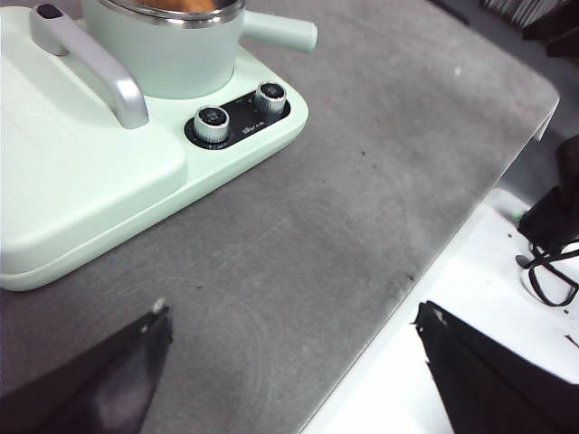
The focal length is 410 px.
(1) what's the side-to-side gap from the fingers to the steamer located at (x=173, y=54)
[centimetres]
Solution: 11.4 cm left.
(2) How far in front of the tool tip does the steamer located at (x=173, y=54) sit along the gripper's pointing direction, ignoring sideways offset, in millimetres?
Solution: 301 mm.
